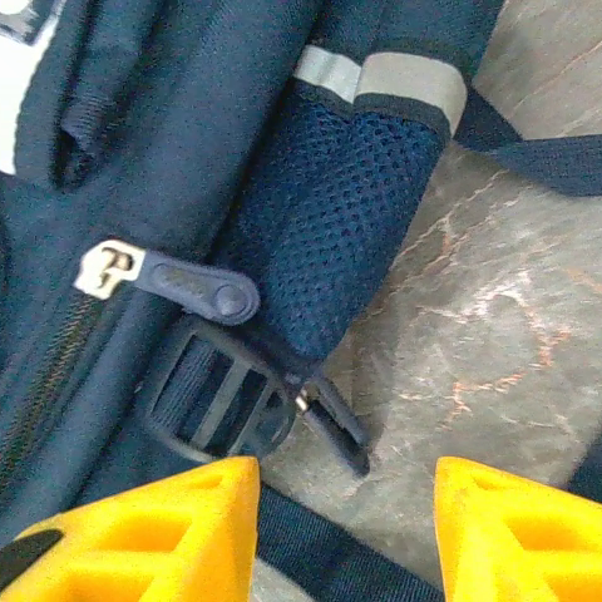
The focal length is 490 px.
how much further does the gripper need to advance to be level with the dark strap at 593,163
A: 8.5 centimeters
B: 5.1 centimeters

A

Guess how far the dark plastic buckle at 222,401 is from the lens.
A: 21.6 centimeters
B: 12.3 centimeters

B

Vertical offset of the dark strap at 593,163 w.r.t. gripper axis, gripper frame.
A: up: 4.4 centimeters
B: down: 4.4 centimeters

A

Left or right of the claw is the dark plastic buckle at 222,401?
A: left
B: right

A

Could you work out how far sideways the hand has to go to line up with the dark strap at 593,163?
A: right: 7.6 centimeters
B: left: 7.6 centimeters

A

